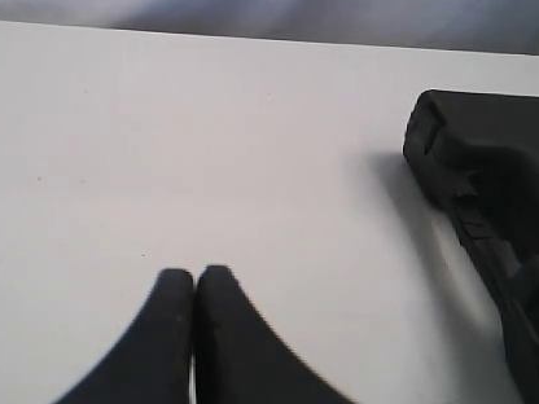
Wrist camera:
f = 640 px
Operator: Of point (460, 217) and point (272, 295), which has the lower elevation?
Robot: Point (272, 295) is lower.
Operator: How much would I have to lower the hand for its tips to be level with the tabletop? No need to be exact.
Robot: I'd estimate 17 centimetres.
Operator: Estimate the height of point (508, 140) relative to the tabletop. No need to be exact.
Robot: It's 6 centimetres up.
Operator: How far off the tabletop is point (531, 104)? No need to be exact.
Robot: It's 6 centimetres up.
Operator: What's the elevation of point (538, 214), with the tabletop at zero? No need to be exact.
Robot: It's 4 centimetres up.
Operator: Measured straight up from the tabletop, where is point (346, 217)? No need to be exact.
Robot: It's 0 centimetres up.
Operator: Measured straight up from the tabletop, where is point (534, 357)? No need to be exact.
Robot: Its height is 3 centimetres.
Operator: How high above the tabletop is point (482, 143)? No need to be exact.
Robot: Its height is 6 centimetres.
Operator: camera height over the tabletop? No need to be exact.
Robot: The camera is at 26 centimetres.
